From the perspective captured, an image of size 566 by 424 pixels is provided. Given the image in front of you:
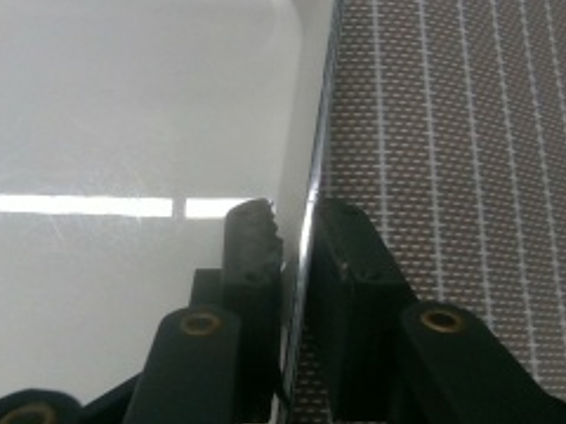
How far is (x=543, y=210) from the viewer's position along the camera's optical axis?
142 millimetres

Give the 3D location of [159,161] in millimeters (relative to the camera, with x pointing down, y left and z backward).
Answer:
(-13, 32, -130)

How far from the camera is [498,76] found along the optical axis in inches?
5.75

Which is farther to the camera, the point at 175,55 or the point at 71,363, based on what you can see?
the point at 175,55

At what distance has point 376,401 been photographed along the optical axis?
0.08 metres

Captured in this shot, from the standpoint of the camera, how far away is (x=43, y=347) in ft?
0.37

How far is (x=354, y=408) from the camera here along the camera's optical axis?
0.254ft

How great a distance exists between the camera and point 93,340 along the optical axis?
11.2cm

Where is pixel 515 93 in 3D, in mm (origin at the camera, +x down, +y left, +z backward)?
(-33, -65, -148)

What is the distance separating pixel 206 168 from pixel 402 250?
0.05 m

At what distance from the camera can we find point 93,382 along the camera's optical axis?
0.11 meters

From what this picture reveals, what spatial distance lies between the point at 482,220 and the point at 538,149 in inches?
1.30

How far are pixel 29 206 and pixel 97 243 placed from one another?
0.073 feet

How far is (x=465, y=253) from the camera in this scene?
4.99 inches

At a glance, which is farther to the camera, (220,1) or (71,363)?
(220,1)

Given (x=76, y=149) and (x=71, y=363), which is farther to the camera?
(x=76, y=149)

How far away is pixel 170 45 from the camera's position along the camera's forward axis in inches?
5.64

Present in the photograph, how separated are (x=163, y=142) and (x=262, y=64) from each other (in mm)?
35

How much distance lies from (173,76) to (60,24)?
0.136 feet

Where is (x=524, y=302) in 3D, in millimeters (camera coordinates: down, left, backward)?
(22, -59, -131)
